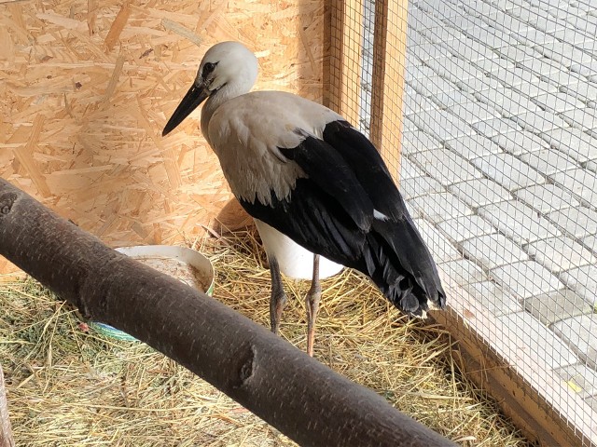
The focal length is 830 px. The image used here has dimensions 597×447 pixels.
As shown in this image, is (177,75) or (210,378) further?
(177,75)

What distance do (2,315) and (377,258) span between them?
5.27ft

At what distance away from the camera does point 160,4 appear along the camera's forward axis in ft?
10.3

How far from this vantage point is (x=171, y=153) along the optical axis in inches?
134

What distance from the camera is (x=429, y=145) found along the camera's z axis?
4.12 m

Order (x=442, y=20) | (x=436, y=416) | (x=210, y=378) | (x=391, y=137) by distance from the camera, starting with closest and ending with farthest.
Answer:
(x=210, y=378) < (x=436, y=416) < (x=391, y=137) < (x=442, y=20)

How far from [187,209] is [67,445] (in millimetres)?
1227

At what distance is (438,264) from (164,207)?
3.83 feet

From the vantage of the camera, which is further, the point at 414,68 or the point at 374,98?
the point at 414,68

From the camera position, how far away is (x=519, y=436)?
2734 mm

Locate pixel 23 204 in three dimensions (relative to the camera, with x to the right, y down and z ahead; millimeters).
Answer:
(-468, -33, 1414)

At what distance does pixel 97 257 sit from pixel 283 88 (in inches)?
90.4

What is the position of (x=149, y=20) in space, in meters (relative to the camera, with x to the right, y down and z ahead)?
(-0.56, -0.77, 3.14)

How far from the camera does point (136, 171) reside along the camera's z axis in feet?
11.1

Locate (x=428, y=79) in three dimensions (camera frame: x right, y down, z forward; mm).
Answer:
(711, -788, 4535)

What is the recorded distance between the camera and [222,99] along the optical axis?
2.94 metres

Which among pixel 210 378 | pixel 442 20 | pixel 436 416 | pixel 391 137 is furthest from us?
pixel 442 20

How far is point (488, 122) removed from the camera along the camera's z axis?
14.4 feet

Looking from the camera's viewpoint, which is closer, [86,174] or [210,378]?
[210,378]

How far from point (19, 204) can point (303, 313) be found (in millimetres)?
2041

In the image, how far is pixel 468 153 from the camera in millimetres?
4168

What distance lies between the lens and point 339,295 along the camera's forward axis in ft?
11.2

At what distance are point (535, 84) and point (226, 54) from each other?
7.47 feet
